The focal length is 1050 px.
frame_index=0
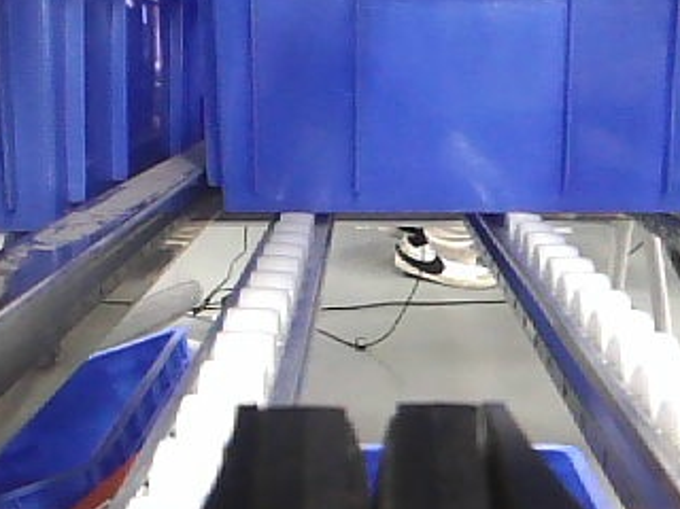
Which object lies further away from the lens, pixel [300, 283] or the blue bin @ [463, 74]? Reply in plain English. The blue bin @ [463, 74] is the more distant one.
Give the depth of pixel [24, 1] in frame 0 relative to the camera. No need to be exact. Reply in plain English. The camera is 21 in from pixel [24, 1] in frame 0.
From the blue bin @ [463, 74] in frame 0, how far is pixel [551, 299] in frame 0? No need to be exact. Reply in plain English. I get 8 in.
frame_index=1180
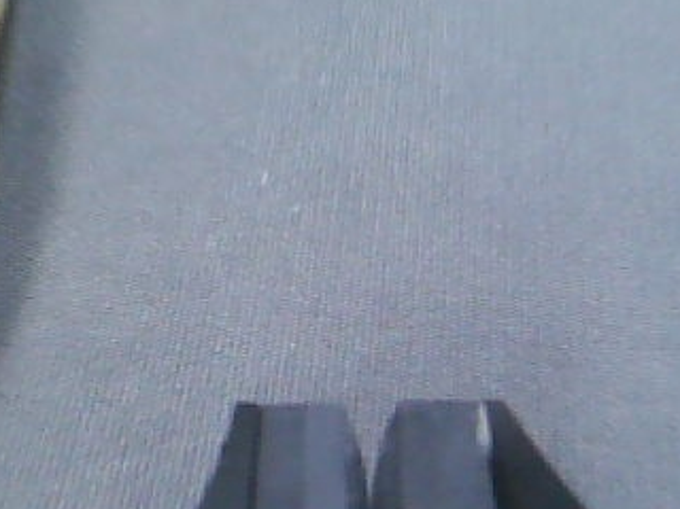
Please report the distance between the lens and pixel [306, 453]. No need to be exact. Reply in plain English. Close to 4 in.
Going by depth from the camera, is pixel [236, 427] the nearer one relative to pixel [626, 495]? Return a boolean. true
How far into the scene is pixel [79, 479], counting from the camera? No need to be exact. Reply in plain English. Somewhere near 11 in.
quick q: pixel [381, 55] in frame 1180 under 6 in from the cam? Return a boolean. false
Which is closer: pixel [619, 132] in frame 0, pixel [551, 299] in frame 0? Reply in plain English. Pixel [551, 299] in frame 0.
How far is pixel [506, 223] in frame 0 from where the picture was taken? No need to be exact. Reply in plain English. Pixel [506, 223] in frame 0 sits about 27 in away.
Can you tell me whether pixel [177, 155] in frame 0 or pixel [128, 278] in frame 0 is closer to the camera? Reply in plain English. pixel [128, 278] in frame 0
